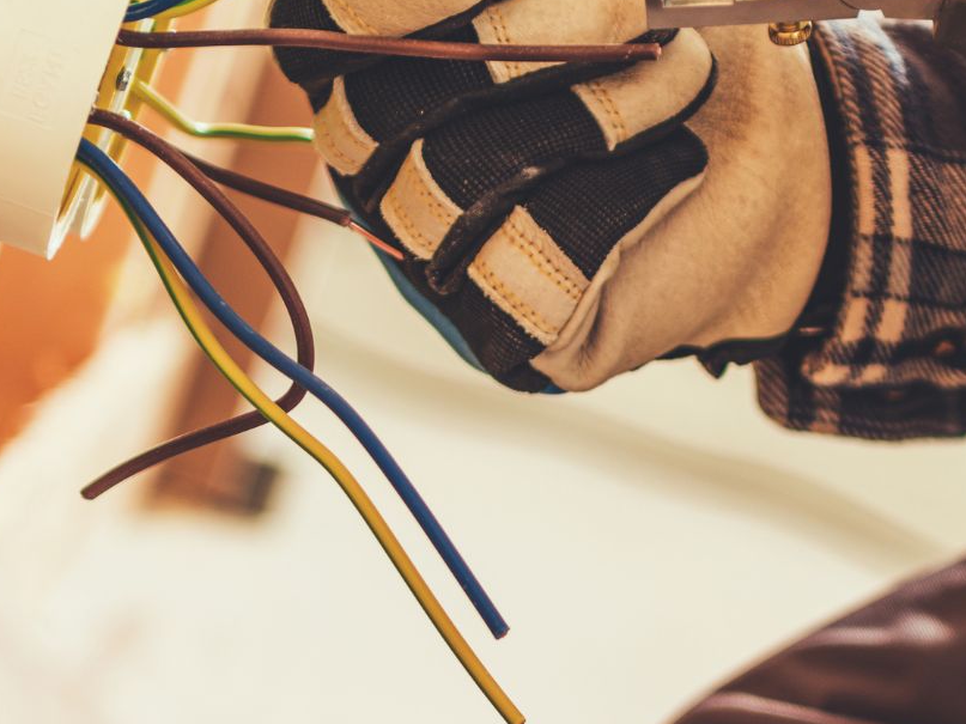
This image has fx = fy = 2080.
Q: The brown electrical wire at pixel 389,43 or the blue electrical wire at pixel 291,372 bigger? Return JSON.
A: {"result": "blue electrical wire"}
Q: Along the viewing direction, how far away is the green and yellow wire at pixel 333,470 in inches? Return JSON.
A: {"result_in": 16.6}
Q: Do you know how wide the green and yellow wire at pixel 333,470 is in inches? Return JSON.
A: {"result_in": 0.1}
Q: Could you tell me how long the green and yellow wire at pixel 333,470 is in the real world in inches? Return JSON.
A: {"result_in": 5.6}
